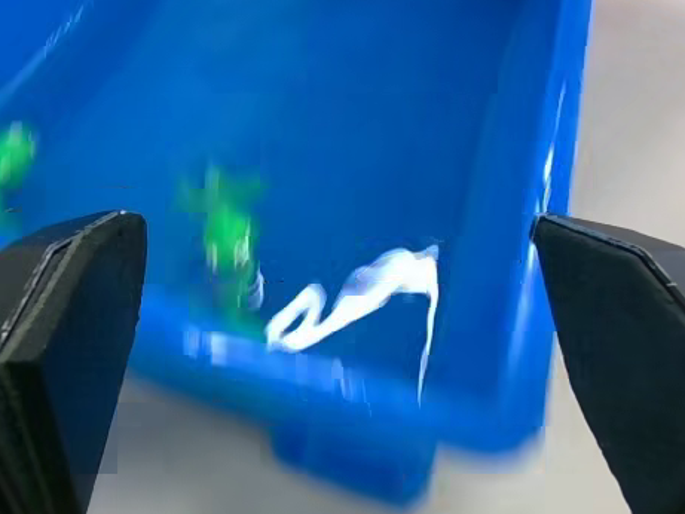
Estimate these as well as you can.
In camera coordinates, the surface at x=6, y=309 has a depth of 61 millimeters.
From where the picture was taken, the surface at x=6, y=303 is about 61 millimeters away.
The surface at x=39, y=364 appears at a camera distance of 56 millimeters.
The distance between the camera and the surface at x=125, y=278 comes out to 87 millimeters.
The surface at x=434, y=269 has a depth from the camera of 196 millimeters.
The distance from the surface at x=6, y=303 to the surface at x=434, y=269 is 151 millimeters.
Measured from the camera, the surface at x=620, y=476 is 78 millimeters away.
From where the picture was taken, the surface at x=293, y=302 is about 185 millimeters away.
